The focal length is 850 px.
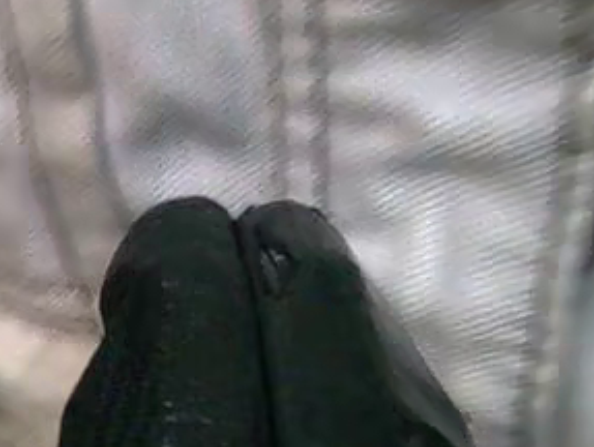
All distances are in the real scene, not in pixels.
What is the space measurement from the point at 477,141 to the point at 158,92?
0.123ft

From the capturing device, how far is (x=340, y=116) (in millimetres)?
98

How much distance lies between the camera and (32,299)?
0.378 feet

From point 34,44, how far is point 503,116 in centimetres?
5.6

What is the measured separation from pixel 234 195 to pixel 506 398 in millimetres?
39

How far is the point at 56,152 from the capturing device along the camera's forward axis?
0.347 feet

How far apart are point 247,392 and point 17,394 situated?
62 mm

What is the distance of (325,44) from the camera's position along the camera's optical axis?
95 mm

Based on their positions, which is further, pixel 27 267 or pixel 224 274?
pixel 27 267

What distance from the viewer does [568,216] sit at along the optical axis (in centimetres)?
9.6

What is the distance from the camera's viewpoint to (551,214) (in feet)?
0.315

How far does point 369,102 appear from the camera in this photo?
0.097m

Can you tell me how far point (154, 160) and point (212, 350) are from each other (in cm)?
4.5

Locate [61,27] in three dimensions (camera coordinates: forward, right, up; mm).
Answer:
(101, -29, 24)

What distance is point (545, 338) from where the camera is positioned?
0.331ft

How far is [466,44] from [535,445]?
4.9 cm

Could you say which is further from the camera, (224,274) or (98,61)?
(98,61)

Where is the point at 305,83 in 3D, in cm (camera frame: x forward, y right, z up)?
(9.8, 0.1, 1.6)

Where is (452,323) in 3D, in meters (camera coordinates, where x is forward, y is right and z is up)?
(0.101, 0.017, -0.011)

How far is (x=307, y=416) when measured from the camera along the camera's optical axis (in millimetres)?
63
